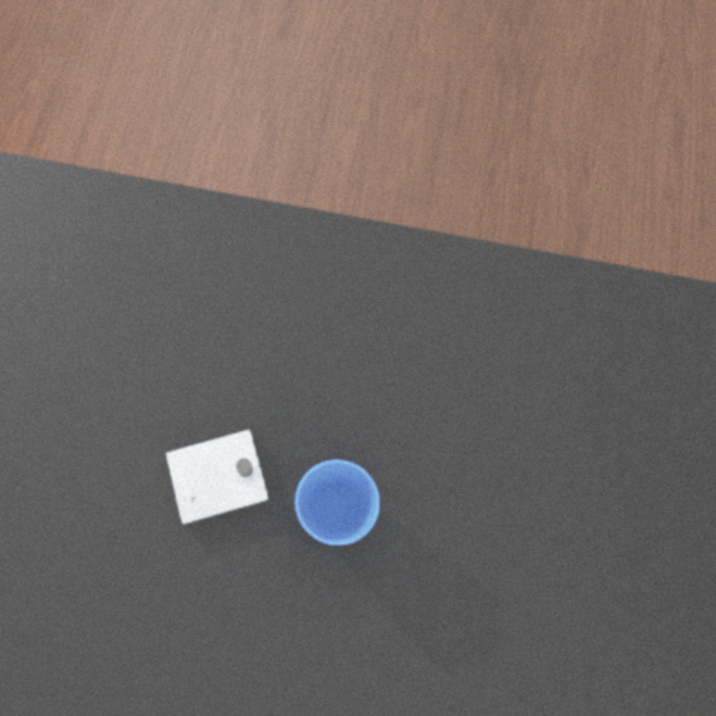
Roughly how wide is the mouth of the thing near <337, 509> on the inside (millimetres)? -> 58
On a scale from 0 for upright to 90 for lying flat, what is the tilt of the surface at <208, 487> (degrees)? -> 90
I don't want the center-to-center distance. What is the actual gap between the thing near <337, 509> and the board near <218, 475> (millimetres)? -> 28
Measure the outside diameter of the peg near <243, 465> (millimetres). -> 13
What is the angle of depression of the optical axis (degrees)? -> 71
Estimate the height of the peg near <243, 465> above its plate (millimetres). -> 18
